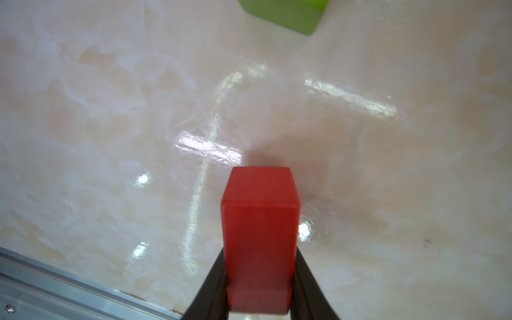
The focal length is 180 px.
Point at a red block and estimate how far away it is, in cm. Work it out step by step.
Pixel: (260, 207)
Endpoints: (223, 239), (296, 240)
Apparent size = sqrt((296 - 223)^2 + (240 - 239)^2) = 73 px
Real size ≈ 2.8 cm
Distance from the camera = focal length * real size / apparent size = 180 * 2.8 / 73 = 6.9 cm
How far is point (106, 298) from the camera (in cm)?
15.7
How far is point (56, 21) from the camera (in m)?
0.09
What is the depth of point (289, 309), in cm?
8.0
